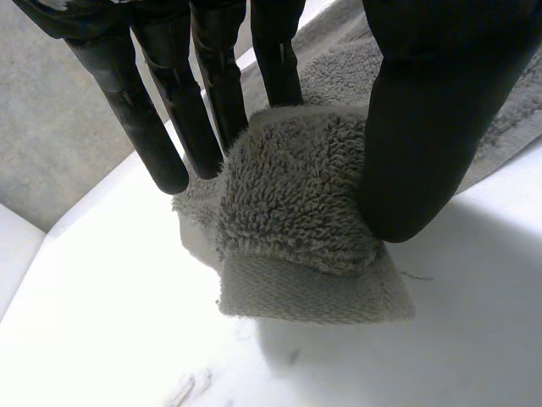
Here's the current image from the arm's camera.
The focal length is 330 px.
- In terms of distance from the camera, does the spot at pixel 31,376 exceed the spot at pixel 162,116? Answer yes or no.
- No
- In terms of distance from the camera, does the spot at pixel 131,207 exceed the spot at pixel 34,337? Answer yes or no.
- Yes
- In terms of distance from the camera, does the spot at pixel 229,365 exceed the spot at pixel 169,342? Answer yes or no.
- No
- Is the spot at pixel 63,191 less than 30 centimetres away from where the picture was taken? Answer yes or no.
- No
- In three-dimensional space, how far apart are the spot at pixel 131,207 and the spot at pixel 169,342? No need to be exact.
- 24 centimetres
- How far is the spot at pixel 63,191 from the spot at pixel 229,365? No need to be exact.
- 60 centimetres
